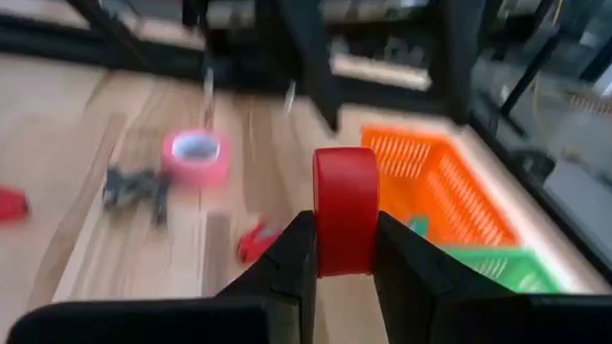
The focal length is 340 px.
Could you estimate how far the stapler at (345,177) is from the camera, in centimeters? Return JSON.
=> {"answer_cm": 8.9}
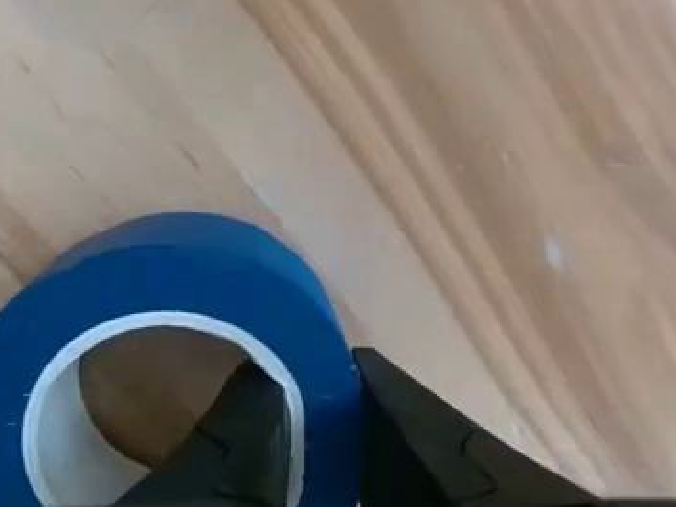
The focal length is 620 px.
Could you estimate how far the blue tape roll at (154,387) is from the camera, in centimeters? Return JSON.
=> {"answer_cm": 11.5}
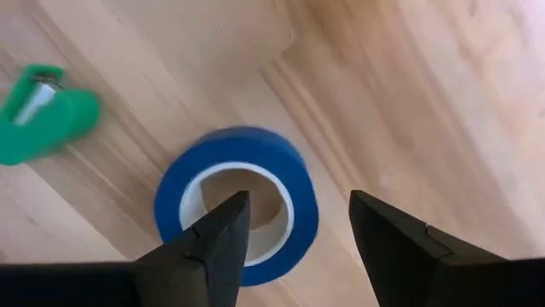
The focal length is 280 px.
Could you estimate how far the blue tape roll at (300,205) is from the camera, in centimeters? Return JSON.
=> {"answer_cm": 10.4}
